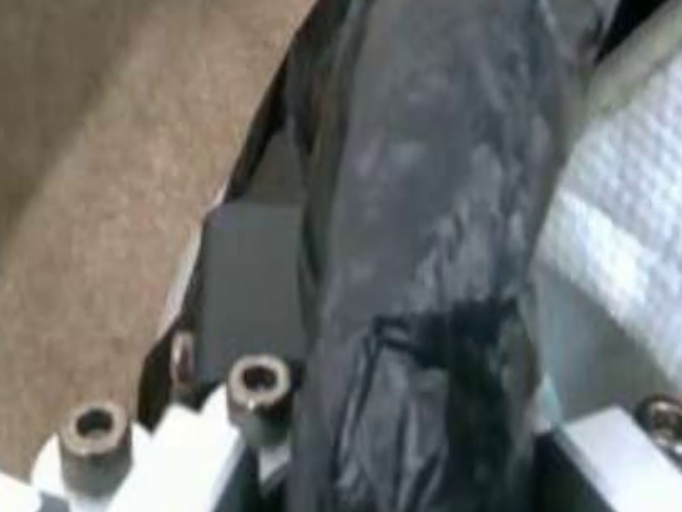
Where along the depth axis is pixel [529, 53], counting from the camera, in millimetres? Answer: 77
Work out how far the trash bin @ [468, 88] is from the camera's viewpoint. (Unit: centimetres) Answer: 7.6
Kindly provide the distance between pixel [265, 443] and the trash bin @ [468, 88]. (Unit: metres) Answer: 0.038
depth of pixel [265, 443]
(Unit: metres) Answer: 0.094
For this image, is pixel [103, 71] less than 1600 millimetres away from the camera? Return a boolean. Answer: true
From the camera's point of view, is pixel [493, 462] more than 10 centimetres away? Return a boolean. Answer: false
